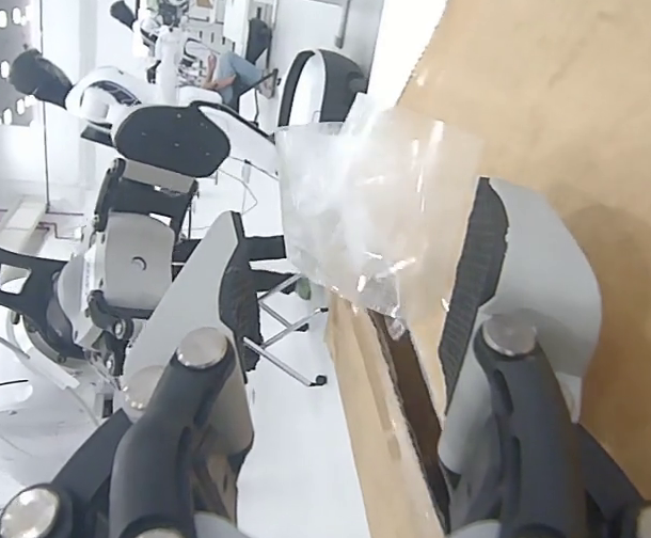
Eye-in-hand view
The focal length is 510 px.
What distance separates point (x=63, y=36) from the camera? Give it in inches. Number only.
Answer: 252.5
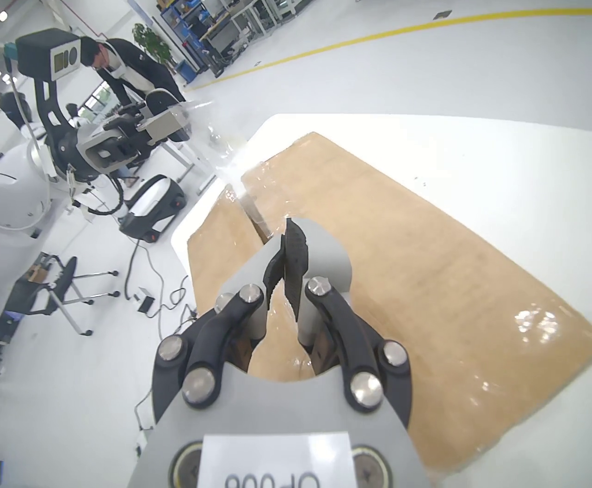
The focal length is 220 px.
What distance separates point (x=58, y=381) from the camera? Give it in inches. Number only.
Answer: 71.0
